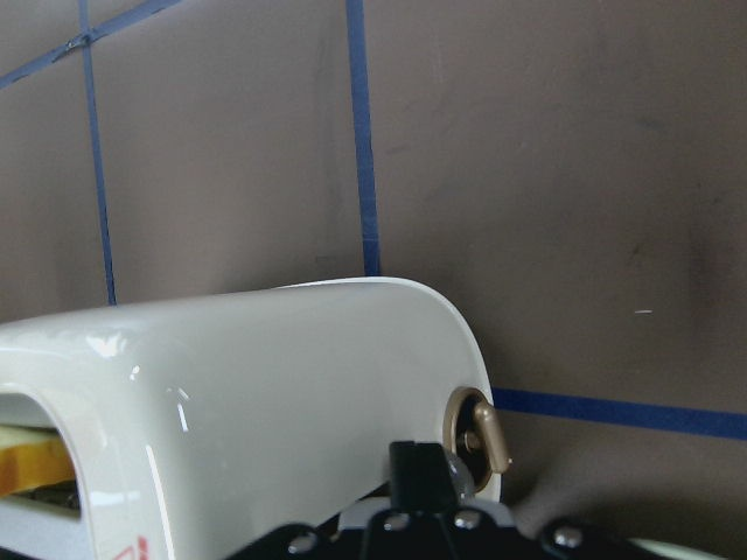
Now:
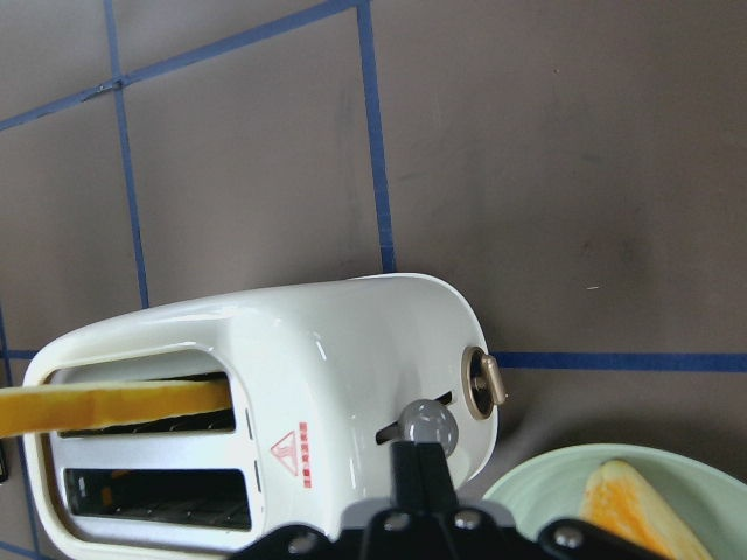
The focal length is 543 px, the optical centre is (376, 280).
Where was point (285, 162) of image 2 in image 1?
[255, 131]
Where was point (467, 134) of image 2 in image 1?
[476, 91]
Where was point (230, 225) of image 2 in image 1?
[196, 207]
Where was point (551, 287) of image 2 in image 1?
[583, 307]
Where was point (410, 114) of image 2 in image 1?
[403, 65]
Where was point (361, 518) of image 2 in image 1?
on the gripper
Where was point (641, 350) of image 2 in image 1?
[711, 407]
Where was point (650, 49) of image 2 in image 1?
out of view
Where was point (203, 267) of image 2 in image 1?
[169, 256]
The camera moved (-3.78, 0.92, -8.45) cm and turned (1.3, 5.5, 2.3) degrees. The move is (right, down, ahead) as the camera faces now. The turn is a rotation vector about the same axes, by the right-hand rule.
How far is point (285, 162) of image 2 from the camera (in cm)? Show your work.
In image 1: (255, 131)
Lens distortion: small
Corrected for the turn = (255, 131) rotated by (-1.3, -5.5, -2.3) degrees = (194, 146)
Shift in x = 194 - 285 = -91 px
Pixels from centre = 194 - 376 = -182 px
Depth = (focal length * move right - pixels from centre * move ahead) / shift = (543 * (-3.78) - (-182) * (-8.45)) / (-91) = (-2052.54 - 1537.9) / (-91) = -3590.44 / (-91) = 39.5 cm
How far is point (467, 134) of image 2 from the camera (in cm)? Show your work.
In image 1: (476, 91)
Lens distortion: small
Corrected for the turn = (476, 91) rotated by (-1.3, -5.5, -2.3) degrees = (415, 104)
Shift in x = 415 - 467 = -52 px
Pixels from centre = 415 - 376 = 39 px
Depth = (focal length * move right - pixels from centre * move ahead) / shift = (543 * (-3.78) - 39 * (-8.45)) / (-52) = (-2052.54 - (-329.55)) / (-52) = -1722.99 / (-52) = 33.1 cm
